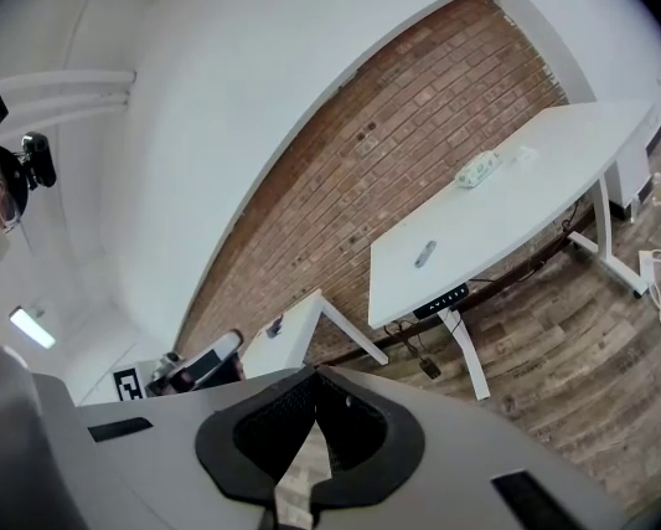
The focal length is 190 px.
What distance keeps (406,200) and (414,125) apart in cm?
34.6

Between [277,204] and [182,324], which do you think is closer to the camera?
[277,204]

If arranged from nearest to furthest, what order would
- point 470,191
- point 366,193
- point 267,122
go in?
point 470,191 → point 267,122 → point 366,193

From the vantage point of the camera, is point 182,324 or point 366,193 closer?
point 366,193

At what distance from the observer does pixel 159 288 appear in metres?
1.537

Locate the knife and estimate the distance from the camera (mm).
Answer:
(424, 257), 511 mm

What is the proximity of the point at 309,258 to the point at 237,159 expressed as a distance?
2.228ft

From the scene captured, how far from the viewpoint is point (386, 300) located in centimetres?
51.7

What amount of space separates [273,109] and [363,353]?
169.2 cm

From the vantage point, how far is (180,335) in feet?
7.493

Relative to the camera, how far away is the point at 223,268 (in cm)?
134.7

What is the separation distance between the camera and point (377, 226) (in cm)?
96.1

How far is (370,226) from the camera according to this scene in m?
0.970

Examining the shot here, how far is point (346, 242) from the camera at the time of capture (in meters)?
1.040

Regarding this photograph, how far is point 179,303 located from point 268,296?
1100 mm

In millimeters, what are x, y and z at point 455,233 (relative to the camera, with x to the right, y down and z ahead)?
(360, -92, 490)

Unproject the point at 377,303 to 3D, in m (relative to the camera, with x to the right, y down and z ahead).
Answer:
(0.140, 0.112, 0.540)

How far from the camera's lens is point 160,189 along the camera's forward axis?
3.140ft
